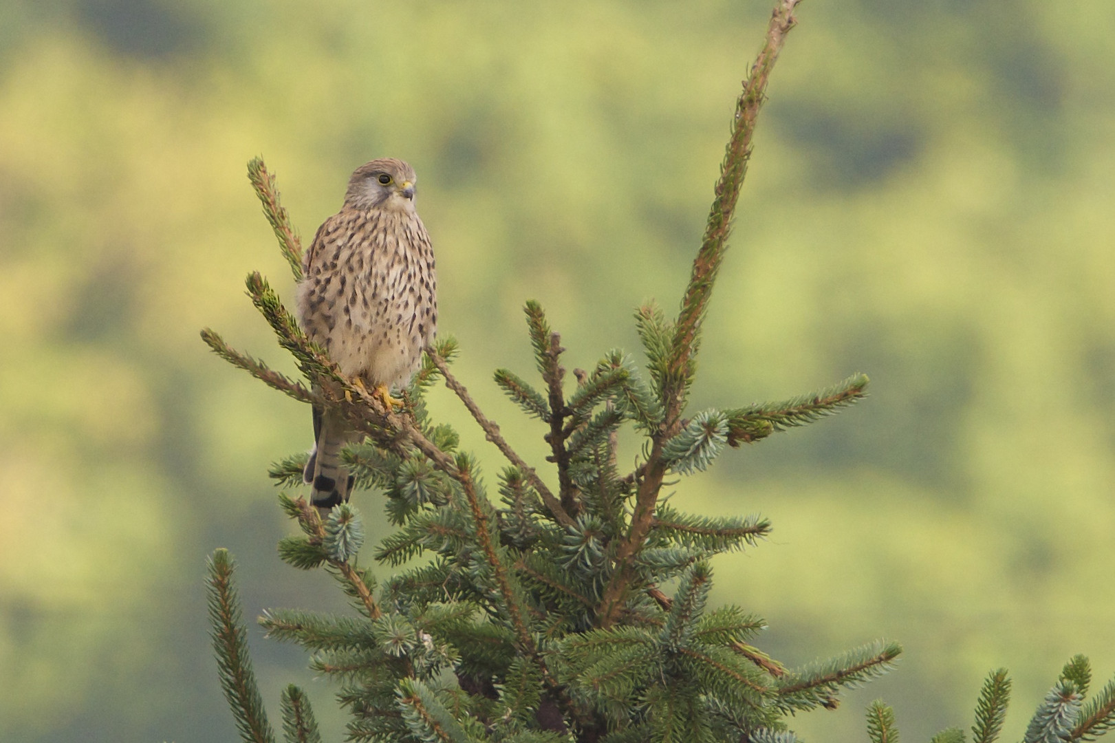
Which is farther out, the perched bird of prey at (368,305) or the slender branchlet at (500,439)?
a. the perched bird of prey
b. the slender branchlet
a. the perched bird of prey
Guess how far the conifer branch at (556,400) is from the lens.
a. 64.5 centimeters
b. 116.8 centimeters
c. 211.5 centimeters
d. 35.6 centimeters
b. 116.8 centimeters
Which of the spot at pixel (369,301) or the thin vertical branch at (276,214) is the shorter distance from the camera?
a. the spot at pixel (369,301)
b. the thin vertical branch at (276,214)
b. the thin vertical branch at (276,214)
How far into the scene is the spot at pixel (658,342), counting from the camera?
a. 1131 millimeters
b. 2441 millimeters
a. 1131 millimeters
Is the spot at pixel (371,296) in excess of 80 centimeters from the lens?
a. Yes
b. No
a. Yes
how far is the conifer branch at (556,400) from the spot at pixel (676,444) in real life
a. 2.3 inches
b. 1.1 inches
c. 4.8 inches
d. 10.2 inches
c. 4.8 inches
